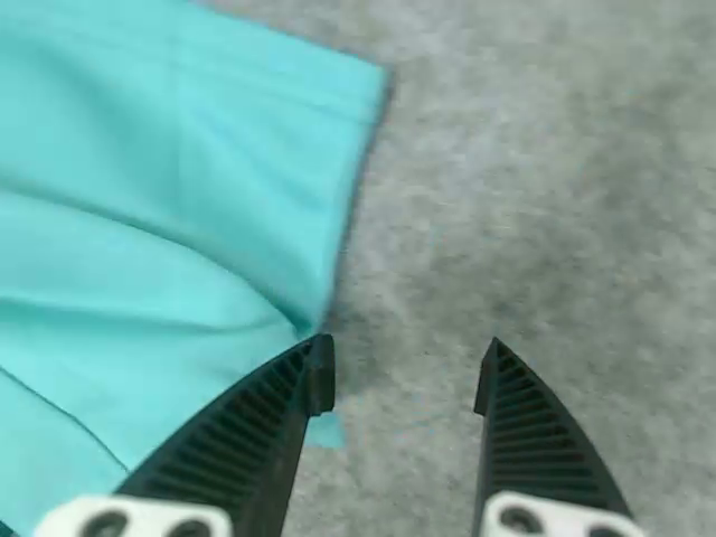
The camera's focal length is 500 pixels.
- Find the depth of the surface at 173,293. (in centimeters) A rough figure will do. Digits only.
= 16
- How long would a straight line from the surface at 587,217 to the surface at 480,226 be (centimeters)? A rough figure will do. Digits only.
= 4
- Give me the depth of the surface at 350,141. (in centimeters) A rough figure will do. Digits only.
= 17
